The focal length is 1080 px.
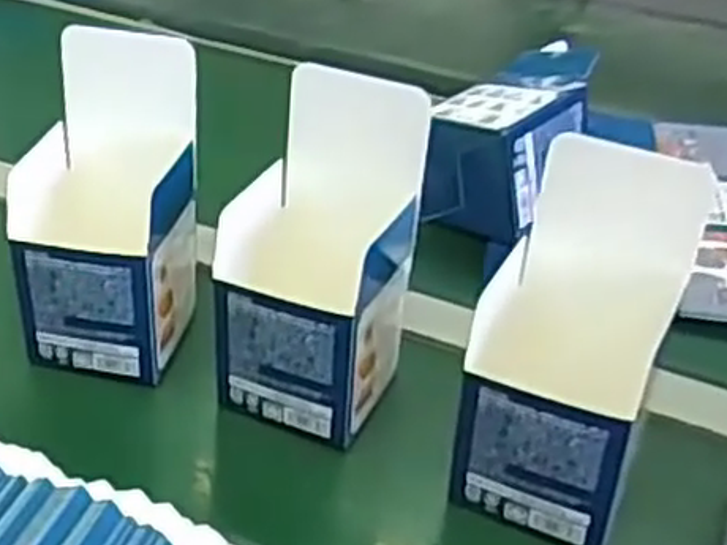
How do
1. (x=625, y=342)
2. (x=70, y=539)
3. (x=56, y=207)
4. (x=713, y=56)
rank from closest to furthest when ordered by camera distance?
1. (x=70, y=539)
2. (x=625, y=342)
3. (x=56, y=207)
4. (x=713, y=56)

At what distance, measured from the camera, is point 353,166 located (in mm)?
592

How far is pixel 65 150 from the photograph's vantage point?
636 millimetres

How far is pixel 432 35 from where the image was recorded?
99.7 cm

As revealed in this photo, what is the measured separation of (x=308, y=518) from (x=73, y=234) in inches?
8.83

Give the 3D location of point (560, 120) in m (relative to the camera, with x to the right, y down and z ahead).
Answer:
(0.133, -0.103, 0.742)

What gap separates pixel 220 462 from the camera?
614 millimetres

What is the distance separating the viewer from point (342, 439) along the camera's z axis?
1.962ft

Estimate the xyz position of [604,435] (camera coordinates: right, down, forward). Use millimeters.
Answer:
(110, 75, 513)

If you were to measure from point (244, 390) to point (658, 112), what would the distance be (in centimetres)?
50.6

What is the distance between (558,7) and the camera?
3.472 feet

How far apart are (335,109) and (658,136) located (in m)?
0.372

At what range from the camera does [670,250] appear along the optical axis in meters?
0.530

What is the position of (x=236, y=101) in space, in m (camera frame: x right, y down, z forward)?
(-0.072, -0.096, 0.602)

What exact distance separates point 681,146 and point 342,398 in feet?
1.359

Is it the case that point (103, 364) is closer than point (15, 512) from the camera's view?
No

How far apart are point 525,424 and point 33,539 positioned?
24.5 cm

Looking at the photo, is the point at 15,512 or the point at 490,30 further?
the point at 490,30

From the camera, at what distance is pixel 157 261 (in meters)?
0.596

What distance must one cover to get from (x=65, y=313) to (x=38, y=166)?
8.5 cm

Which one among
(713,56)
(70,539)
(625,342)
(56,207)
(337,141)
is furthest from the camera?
(713,56)

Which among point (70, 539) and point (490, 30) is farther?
point (490, 30)

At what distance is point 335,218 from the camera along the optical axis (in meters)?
0.604
